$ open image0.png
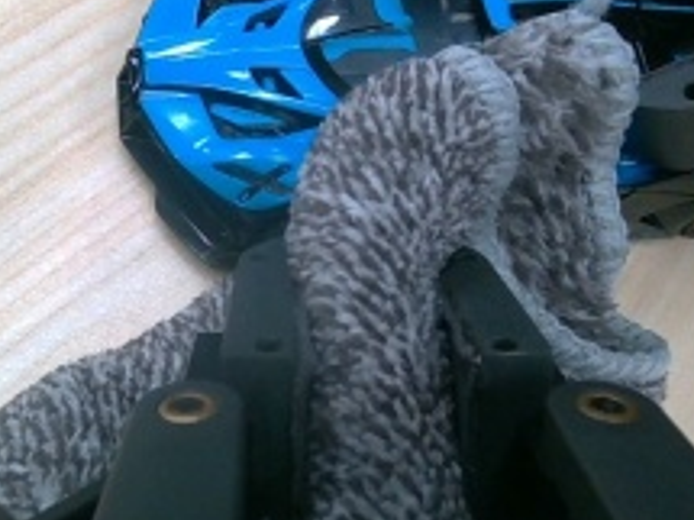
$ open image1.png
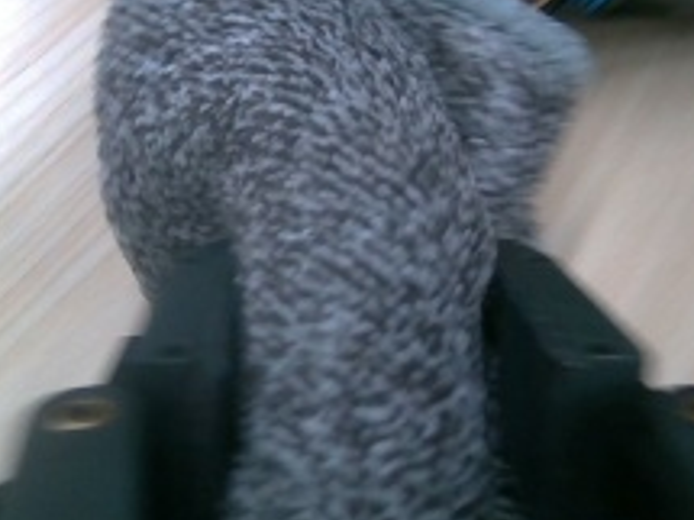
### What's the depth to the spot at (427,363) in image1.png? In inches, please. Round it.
The spot at (427,363) in image1.png lies at roughly 3in from the camera.

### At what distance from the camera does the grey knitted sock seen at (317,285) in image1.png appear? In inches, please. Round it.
By my estimate, the grey knitted sock seen at (317,285) in image1.png is 3in from the camera.

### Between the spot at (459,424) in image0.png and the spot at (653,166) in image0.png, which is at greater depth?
Of the two, the spot at (459,424) in image0.png and the spot at (653,166) in image0.png, the farther is the spot at (653,166) in image0.png.

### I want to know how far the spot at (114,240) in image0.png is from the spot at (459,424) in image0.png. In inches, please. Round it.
The straight-line distance between the spot at (114,240) in image0.png and the spot at (459,424) in image0.png is 3in.

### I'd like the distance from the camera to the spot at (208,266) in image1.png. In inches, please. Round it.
The depth of the spot at (208,266) in image1.png is 4in.

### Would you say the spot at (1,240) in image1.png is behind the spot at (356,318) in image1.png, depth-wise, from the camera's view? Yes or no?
yes

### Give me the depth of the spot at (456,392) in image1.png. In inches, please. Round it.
In camera coordinates, the spot at (456,392) in image1.png has a depth of 3in.

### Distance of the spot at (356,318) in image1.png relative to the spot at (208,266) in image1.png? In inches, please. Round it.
A straight line from the spot at (208,266) in image1.png to the spot at (356,318) in image1.png would be 1in long.

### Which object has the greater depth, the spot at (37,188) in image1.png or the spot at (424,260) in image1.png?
As for the spot at (37,188) in image1.png and the spot at (424,260) in image1.png, the farther away is the spot at (37,188) in image1.png.

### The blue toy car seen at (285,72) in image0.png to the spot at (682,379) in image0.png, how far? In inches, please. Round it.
A string stretched from the blue toy car seen at (285,72) in image0.png to the spot at (682,379) in image0.png would measure 4in.

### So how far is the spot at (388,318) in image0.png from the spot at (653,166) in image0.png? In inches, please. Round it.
From the spot at (388,318) in image0.png to the spot at (653,166) in image0.png it is 3in.

